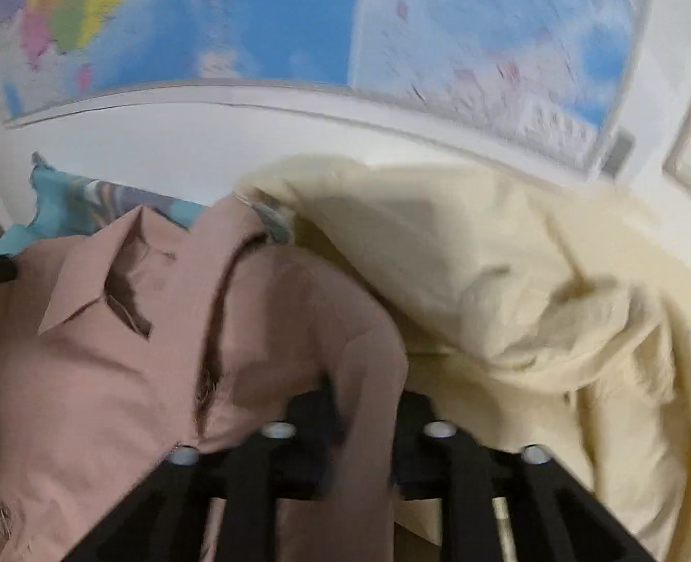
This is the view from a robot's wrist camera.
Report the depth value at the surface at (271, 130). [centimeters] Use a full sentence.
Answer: The surface at (271, 130) is at a depth of 20.9 cm.
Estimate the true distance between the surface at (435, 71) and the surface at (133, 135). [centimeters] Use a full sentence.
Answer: The actual distance between the surface at (435, 71) and the surface at (133, 135) is close to 29.5 cm.
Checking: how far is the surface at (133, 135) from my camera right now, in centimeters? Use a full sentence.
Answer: The surface at (133, 135) has a depth from the camera of 25.3 cm.
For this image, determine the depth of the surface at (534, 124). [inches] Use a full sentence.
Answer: The camera sees the surface at (534, 124) at a depth of 5.5 in.
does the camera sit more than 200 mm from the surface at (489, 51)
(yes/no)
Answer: No
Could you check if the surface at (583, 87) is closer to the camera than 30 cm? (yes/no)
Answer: Yes
